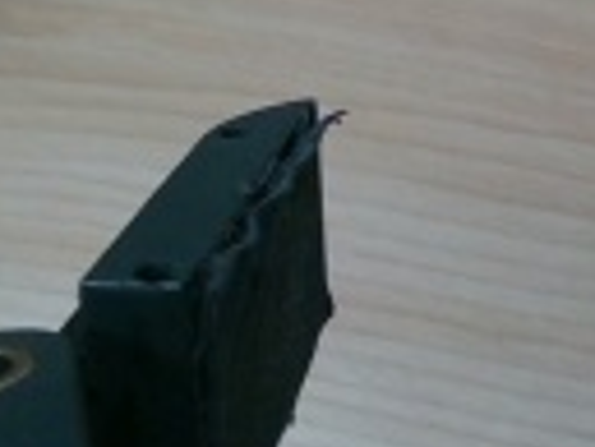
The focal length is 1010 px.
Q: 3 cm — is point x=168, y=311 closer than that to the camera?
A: no
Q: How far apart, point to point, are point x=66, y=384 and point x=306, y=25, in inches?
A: approx 7.4 in
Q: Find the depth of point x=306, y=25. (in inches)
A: 9.8 in from the camera.
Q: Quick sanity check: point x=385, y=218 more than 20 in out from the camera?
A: no
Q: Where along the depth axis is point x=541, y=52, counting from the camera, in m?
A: That's 0.226 m.
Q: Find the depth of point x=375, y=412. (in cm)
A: Estimated at 18.7 cm.
